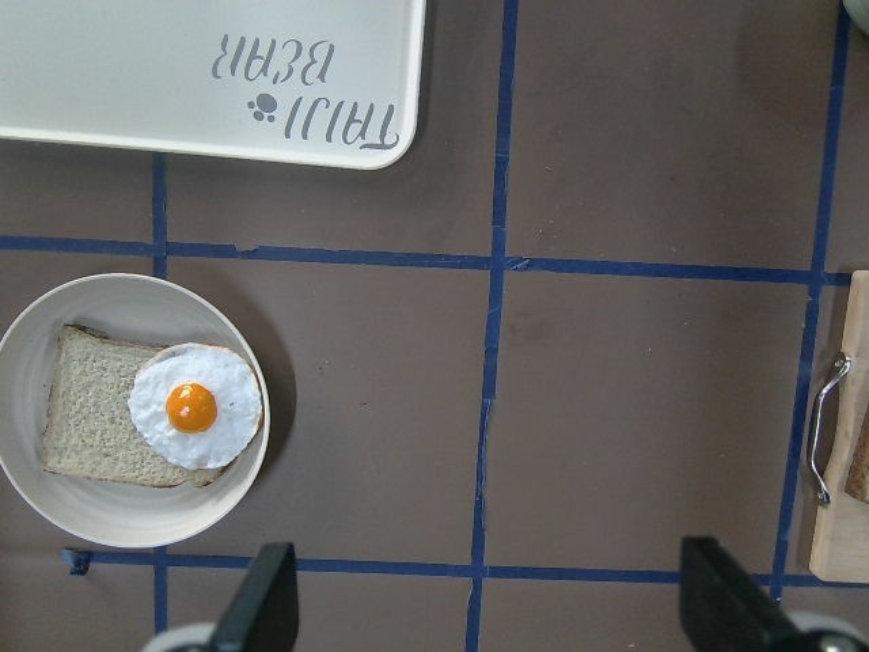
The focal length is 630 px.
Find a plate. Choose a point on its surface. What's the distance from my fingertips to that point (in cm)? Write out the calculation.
Where the fingertips would meet: at (483, 553), depth ≈ 16.0 cm
Plate: at (131, 306), depth ≈ 45.1 cm
Ahead = object depth - fingertip depth = 45.1 - 16.0 = 29.1 cm
Right of the fingertips ≈ -23.1 cm
Down from the fingertips ≈ -7.2 cm
Distance = √(ahead² + right² + down²) = √(29.1² + (-23.1)² + (-7.2)²) = 37.8 cm
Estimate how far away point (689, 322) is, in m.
0.468
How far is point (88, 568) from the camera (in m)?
0.486
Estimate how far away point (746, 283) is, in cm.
46.5
